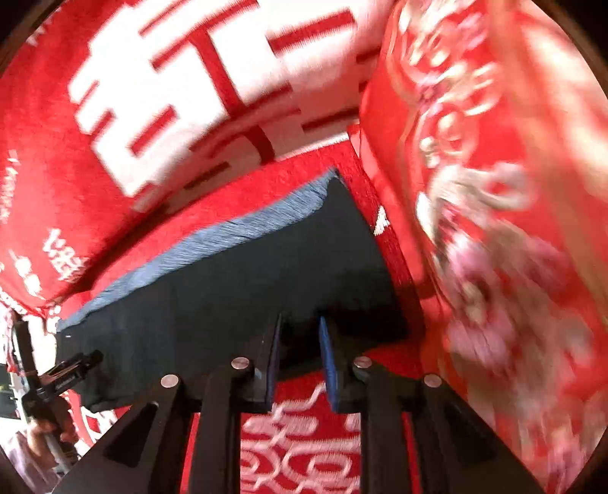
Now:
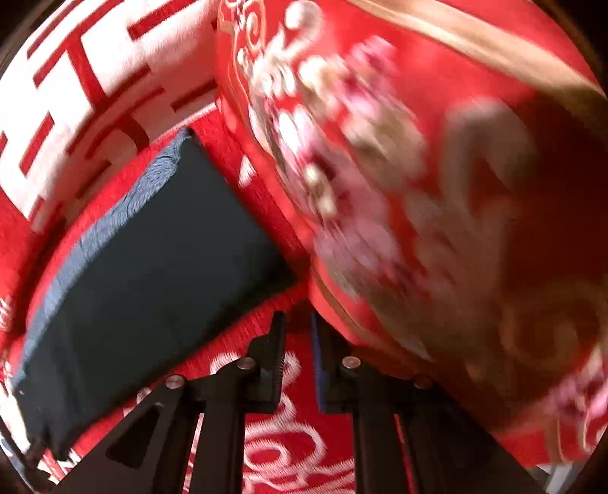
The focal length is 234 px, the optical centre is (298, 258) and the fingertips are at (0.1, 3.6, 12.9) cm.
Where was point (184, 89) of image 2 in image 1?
[318, 114]
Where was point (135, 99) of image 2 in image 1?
[270, 114]
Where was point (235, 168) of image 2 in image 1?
[371, 214]
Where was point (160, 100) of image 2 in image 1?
[292, 119]
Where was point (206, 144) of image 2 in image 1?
[348, 185]
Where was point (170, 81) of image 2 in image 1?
[308, 104]
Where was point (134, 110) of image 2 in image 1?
[265, 123]
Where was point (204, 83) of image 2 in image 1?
[338, 112]
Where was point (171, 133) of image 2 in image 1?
[301, 155]
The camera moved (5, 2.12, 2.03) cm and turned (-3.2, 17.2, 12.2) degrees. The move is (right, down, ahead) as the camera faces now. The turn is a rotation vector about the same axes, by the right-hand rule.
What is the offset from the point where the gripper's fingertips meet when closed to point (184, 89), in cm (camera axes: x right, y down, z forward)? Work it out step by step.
Same point in image 1: (318, 114)
Lens distortion: too large to triangulate
Depth ~ 18.6 cm
Right of the camera ~ -12.8 cm
Down from the camera ~ -18.8 cm
From the fingertips = (right, down, depth) - fingertips = (-12.8, -18.8, 18.6) - (0.1, 3.6, 12.9) = (-12.9, -22.4, 5.7) cm
Between the fingers? no
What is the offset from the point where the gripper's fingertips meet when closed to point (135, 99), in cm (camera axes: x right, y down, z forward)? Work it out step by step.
Same point in image 1: (270, 114)
Lens distortion: too large to triangulate
Depth ~ 15.3 cm
Right of the camera ~ -16.7 cm
Down from the camera ~ -16.3 cm
From the fingertips = (right, down, depth) - fingertips = (-16.7, -16.3, 15.3) - (0.1, 3.6, 12.9) = (-16.8, -19.9, 2.4) cm
Between the fingers? no
